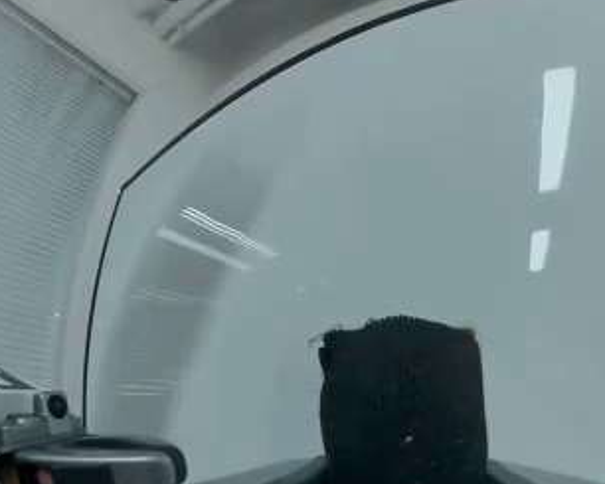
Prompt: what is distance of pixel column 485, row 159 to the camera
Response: 22.4 cm

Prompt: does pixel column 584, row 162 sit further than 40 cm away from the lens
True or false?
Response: false

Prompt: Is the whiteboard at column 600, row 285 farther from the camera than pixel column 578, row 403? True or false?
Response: true

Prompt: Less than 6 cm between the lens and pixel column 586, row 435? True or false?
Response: false

